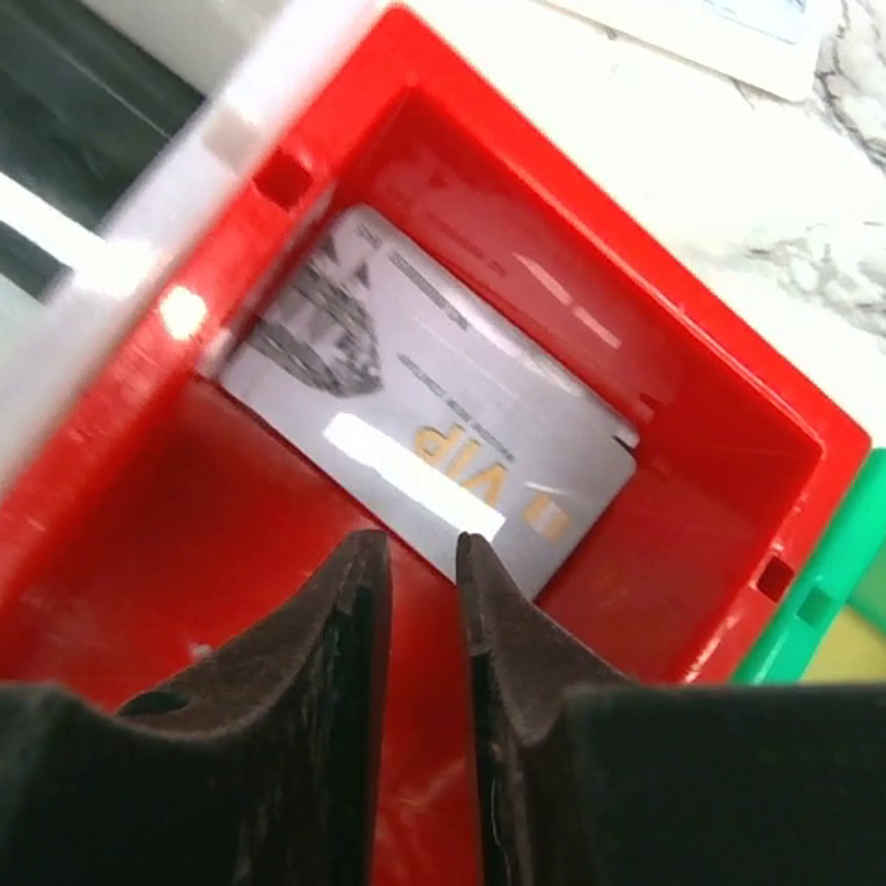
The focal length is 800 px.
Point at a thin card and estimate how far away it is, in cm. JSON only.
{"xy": [383, 368], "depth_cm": 18.8}
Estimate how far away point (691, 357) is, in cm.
15.0
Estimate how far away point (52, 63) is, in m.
0.175
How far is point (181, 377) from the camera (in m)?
0.124
